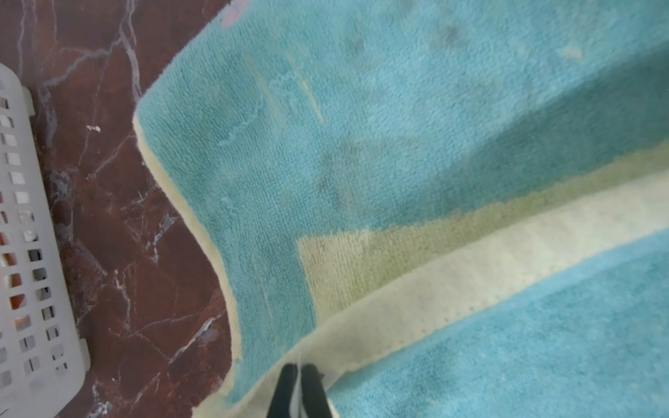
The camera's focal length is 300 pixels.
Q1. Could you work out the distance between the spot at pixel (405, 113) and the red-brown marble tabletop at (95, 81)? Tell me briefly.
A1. roughly 17.2 centimetres

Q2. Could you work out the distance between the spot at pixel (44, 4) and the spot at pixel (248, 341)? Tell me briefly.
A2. roughly 22.2 centimetres

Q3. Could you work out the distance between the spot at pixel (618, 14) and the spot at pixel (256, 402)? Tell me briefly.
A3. roughly 16.0 centimetres

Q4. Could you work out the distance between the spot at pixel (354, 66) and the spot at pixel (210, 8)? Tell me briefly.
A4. roughly 7.9 centimetres

